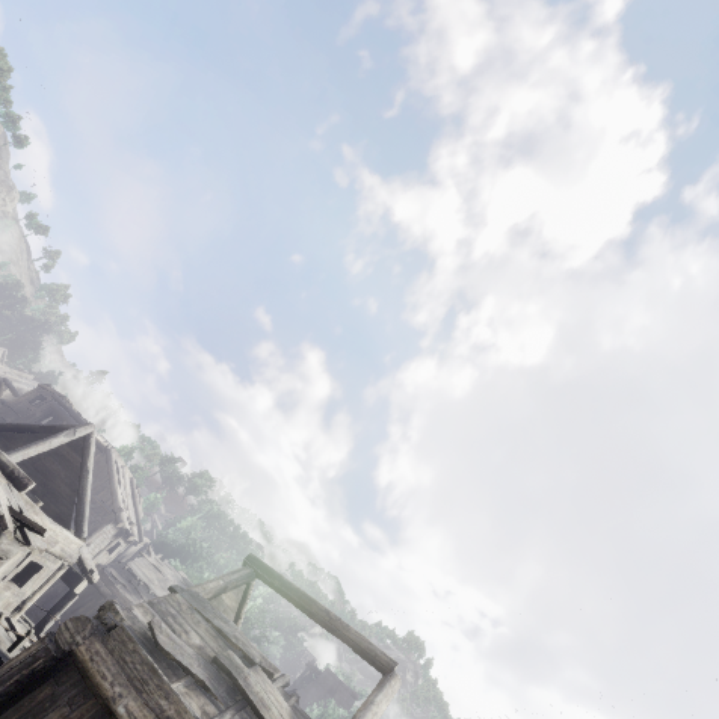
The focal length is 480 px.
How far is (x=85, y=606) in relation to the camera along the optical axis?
94.4 feet

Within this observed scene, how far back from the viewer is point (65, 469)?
67.8ft

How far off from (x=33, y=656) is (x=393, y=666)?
7.54 meters

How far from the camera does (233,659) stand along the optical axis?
907 cm

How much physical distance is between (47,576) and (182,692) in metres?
12.9

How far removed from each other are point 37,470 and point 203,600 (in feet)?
45.7

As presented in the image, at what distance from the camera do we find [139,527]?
3897 cm

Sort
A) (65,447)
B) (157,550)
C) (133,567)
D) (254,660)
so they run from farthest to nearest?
(157,550)
(133,567)
(65,447)
(254,660)

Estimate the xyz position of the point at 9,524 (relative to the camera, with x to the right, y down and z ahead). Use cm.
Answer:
(-841, 410, 1234)

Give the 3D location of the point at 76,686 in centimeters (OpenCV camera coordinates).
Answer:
(-453, 532, 790)

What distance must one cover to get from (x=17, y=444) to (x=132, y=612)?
16125 mm

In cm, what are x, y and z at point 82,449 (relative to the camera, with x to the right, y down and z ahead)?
(-1150, 391, 2129)

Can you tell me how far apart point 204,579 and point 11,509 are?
31.0 meters

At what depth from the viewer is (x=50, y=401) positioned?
3859 cm

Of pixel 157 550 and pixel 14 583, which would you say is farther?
pixel 157 550

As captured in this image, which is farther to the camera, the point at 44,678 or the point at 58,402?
the point at 58,402

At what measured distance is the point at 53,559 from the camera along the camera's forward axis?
17.8 metres

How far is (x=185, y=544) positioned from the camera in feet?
162

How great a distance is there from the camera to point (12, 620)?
17.1 meters

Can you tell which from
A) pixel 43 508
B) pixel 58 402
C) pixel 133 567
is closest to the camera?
pixel 43 508

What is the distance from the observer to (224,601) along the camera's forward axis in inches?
501

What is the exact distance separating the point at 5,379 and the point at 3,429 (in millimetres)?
27424

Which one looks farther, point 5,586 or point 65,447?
point 65,447
